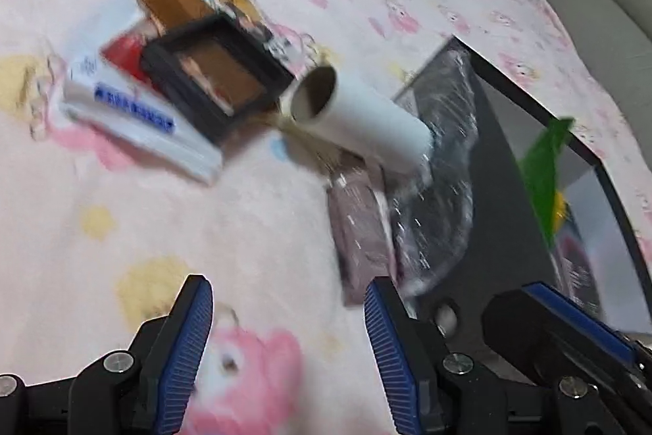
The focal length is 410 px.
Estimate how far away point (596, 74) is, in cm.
85.9
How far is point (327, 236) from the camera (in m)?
0.241
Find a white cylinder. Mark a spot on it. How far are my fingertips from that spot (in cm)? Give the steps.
Where the fingertips would meet: at (285, 288), depth ≈ 13.1 cm
White cylinder: at (337, 108), depth ≈ 22.2 cm
Ahead = object depth − fingertip depth = 22.2 − 13.1 = 9.1 cm
Right of the fingertips ≈ 2.9 cm
Down from the fingertips ≈ -7.6 cm
Total distance = √(ahead² + right² + down²) = √(9.1² + 2.9² + (-7.6)²) = 12.2 cm
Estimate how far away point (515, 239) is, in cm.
18.9
